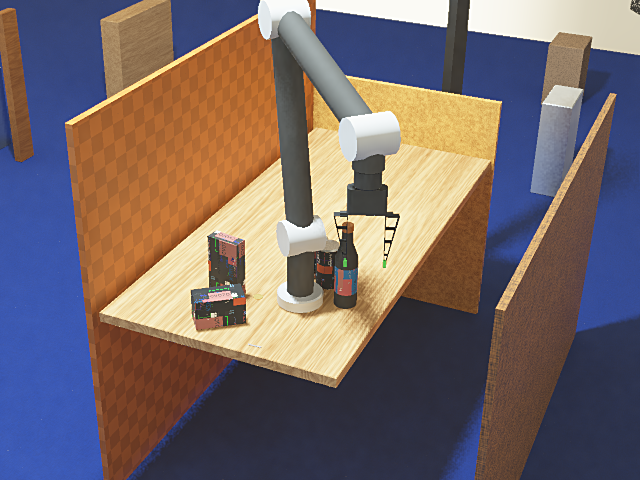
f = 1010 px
**Question:** Which is the more faraway one, the surface at [64, 181] or the can at pixel [326, 265]?
**Answer:** surface at [64, 181]

**Question:** Which is the more faraway one, the surface at [329, 43] or the bottle at pixel [348, 274]?
**Answer:** surface at [329, 43]

**Question:** Which is the more faraway one, the surface at [625, 254] or the box at pixel [226, 260]?
**Answer:** surface at [625, 254]

**Question:** Give me the depth of the surface at [277, 80]. Use m. Roughly is fine. Number only.
**Answer:** 2.4

